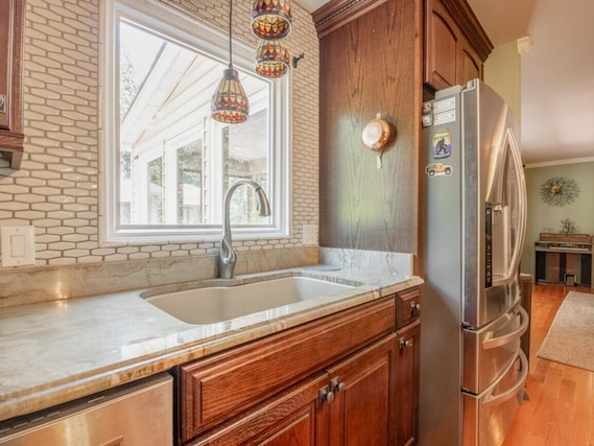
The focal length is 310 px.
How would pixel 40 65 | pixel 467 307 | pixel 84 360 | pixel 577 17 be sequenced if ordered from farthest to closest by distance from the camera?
1. pixel 577 17
2. pixel 467 307
3. pixel 40 65
4. pixel 84 360

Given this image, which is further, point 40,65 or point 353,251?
point 353,251

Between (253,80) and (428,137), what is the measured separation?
980mm

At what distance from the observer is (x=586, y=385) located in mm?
2344

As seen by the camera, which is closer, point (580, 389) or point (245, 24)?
point (245, 24)

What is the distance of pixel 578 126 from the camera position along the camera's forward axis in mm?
4383

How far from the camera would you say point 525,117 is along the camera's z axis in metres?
3.97

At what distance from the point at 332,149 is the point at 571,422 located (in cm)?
214

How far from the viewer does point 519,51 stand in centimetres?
231

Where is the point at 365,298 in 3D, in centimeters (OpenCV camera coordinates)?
(24, 26, 111)

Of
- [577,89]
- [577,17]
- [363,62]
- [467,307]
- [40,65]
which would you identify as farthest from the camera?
[577,89]

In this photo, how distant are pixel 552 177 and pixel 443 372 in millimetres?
7190

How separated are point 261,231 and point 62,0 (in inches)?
46.1

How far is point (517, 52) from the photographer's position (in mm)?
2322

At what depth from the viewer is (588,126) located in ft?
14.4

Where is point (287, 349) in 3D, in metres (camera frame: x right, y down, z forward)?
(-0.03, 0.33, 0.83)

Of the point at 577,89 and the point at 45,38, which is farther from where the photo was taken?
the point at 577,89

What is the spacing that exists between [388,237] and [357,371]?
72 centimetres

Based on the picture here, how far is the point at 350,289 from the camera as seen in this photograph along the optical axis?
1.20m

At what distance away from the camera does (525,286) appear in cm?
218

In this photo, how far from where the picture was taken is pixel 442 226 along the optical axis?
58.6 inches

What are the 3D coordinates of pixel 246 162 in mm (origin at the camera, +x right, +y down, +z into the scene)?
(-279, -335, 1725)

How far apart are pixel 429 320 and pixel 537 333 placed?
2.76 metres
